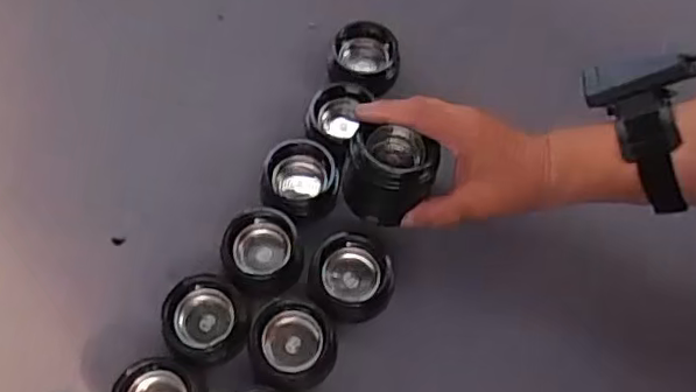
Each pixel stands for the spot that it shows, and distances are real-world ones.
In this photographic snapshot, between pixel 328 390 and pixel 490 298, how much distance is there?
0.15 metres

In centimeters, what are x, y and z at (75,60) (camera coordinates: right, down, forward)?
(-30.7, -15.3, 76.6)

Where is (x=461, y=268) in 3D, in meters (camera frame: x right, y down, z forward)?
(0.092, 0.059, 0.570)

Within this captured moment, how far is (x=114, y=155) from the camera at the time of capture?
0.80 metres

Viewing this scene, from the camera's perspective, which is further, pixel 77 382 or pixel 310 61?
pixel 310 61

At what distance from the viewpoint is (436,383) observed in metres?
0.57

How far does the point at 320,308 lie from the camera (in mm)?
556

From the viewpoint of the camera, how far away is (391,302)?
22.40 inches

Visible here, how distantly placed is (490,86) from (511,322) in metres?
0.32

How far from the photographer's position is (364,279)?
574 mm

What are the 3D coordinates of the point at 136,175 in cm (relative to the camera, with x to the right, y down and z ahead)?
(-25.0, -2.4, 81.3)

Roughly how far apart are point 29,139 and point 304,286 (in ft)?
1.36

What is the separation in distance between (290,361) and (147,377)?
10.8 centimetres

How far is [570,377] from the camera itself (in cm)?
57.6

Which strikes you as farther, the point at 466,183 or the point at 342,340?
the point at 342,340

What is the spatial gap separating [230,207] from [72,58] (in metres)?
0.25

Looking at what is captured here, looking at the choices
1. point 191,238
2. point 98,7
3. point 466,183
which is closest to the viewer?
point 466,183

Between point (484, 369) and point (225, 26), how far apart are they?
459mm

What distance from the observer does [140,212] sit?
0.81 metres

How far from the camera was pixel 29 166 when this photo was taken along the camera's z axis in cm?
77.4

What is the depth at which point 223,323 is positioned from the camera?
0.55 meters

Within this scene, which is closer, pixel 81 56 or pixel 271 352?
pixel 271 352

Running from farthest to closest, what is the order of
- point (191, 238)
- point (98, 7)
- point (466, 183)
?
point (191, 238) → point (98, 7) → point (466, 183)
